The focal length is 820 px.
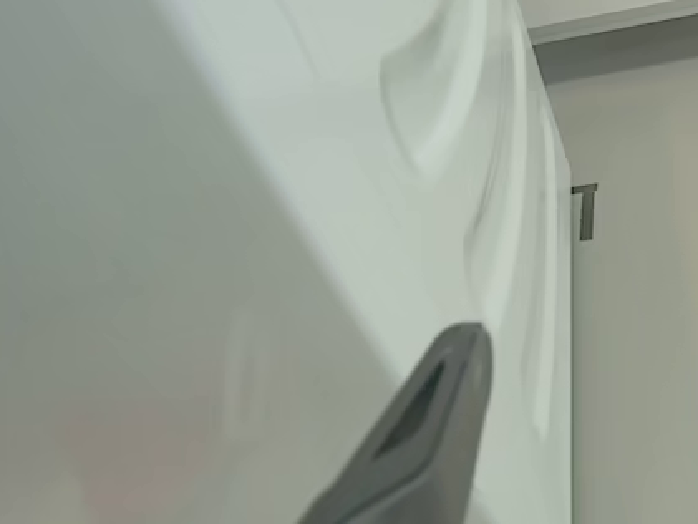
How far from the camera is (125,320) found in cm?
28.5

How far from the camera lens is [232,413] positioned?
0.31 m

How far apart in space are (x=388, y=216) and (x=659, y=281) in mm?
363

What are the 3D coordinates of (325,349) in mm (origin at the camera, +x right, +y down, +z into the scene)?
(-8, 29, 281)

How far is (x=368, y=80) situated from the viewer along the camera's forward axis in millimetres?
316

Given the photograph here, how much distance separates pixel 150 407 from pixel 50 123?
0.11 metres

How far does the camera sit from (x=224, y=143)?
237 mm

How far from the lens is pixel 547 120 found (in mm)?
684

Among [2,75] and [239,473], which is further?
[239,473]

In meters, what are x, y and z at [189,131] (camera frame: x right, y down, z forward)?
(-0.039, -0.033, 0.236)

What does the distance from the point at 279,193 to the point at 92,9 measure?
60mm

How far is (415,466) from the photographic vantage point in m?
0.08

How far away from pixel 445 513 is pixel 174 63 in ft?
0.54

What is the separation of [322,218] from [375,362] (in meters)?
0.05

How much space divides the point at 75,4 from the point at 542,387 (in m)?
0.32

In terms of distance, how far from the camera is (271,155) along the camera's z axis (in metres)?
0.24

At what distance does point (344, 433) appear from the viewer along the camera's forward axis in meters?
0.31

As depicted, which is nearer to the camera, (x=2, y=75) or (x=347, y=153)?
(x=2, y=75)

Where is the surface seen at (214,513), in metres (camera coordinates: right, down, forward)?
(-0.053, 0.101, 0.349)

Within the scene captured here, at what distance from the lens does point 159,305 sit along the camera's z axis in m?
0.28
